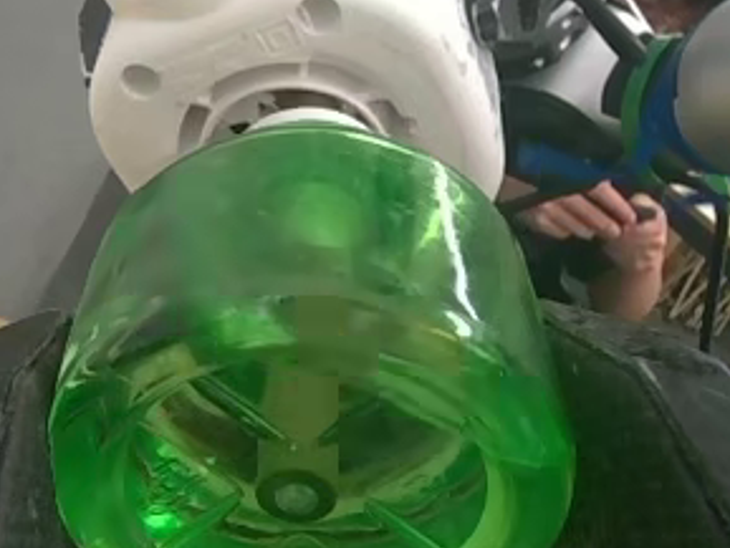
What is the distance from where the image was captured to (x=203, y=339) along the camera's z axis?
76 mm

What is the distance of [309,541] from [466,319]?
29 millimetres

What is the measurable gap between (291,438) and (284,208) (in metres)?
0.02

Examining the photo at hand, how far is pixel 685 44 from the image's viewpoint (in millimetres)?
362

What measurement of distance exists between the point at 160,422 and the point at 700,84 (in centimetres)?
30.4

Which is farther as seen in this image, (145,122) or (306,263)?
(145,122)

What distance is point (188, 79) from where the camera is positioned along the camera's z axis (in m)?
0.12

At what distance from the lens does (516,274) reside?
9.3 cm

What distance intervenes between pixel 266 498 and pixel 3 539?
0.101ft

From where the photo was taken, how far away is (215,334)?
7.6cm

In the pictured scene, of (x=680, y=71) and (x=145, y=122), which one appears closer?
(x=145, y=122)

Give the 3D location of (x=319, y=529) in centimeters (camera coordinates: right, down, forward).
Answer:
(-0.4, 2.3, 9.2)

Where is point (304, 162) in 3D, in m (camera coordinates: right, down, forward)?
(-0.006, -0.010, 0.091)

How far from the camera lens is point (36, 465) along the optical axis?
0.07 metres

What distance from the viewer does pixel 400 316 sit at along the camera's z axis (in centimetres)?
7.6

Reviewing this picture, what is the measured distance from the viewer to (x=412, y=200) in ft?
0.29
